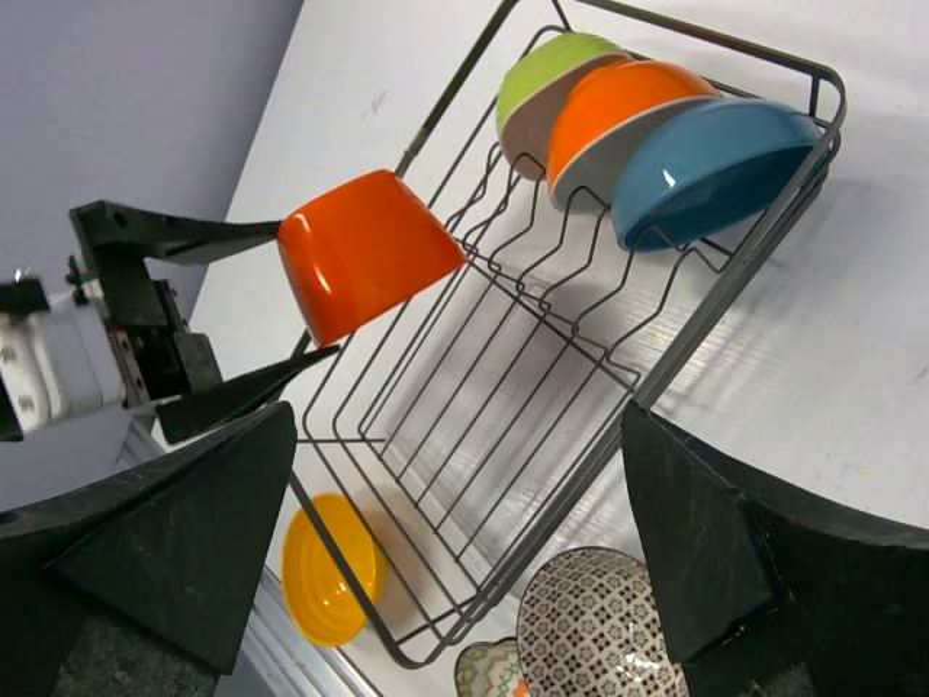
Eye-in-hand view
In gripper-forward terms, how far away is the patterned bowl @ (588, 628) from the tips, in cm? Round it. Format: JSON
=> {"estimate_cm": 2}
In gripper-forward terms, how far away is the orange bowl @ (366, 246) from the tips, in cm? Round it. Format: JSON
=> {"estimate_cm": 17}
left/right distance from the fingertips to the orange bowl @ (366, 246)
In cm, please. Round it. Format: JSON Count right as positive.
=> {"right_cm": -6}
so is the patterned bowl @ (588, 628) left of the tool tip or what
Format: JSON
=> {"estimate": false}
